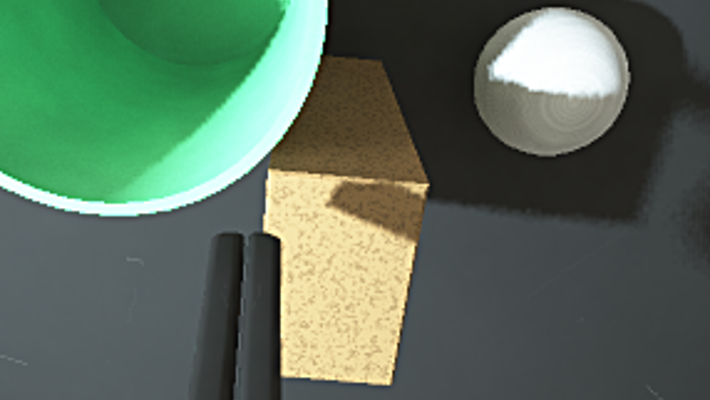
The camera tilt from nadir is 25°.
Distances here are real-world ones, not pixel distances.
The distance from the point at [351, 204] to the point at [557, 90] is 4.1 in.
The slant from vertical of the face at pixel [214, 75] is 5°.
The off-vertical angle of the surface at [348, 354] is 90°.
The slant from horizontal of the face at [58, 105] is 87°.
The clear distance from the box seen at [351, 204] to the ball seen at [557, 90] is 1.3 in.
